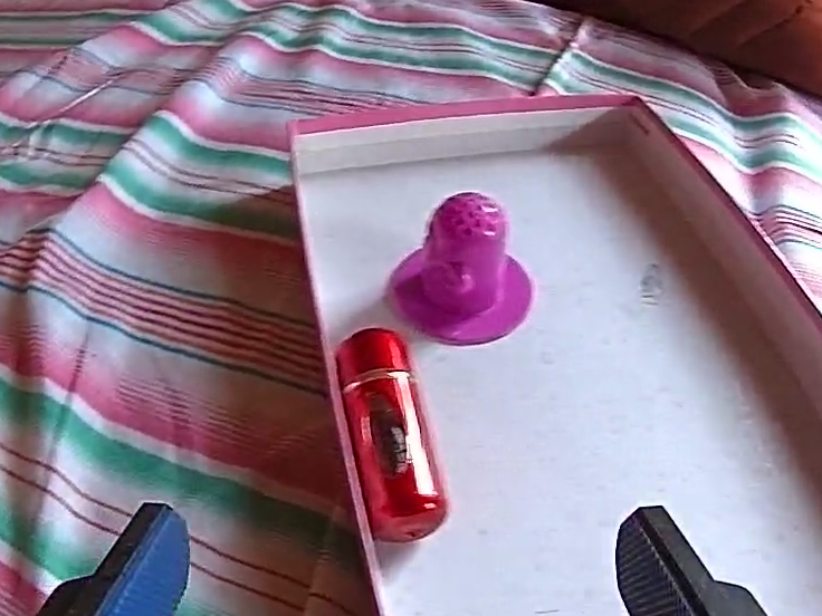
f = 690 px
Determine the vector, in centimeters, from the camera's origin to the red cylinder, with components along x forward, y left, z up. (21.2, 0.5, -2.6)
